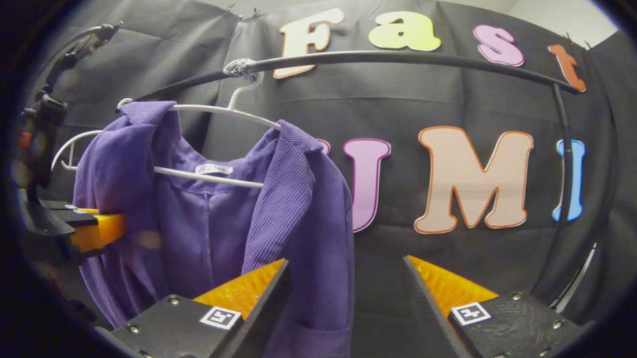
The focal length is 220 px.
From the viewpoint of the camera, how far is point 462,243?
0.472m

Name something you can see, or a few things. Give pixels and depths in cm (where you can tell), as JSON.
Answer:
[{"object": "jacket", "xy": [214, 221]}, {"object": "rail", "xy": [397, 58], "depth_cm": 22.0}, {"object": "upright post", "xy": [566, 180]}]

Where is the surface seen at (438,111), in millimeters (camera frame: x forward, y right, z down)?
(490, 317, -205)

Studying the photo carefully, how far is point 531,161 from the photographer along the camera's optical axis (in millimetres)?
389

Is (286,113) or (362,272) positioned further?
(286,113)

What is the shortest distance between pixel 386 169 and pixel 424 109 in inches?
8.45

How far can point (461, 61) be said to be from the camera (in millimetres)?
193

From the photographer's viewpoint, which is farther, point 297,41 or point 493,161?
point 297,41

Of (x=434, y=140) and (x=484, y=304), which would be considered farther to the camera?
(x=434, y=140)

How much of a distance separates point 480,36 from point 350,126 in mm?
644

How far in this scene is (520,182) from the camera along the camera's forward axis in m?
0.400

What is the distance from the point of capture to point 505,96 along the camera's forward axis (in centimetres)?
41.6

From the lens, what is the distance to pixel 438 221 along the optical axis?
49.1 cm

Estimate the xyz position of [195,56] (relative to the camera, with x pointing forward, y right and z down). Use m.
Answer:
(0.638, -0.520, -0.544)

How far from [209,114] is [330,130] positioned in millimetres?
467

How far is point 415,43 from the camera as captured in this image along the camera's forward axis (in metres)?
0.524

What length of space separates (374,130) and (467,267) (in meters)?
0.526

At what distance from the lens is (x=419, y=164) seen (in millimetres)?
512
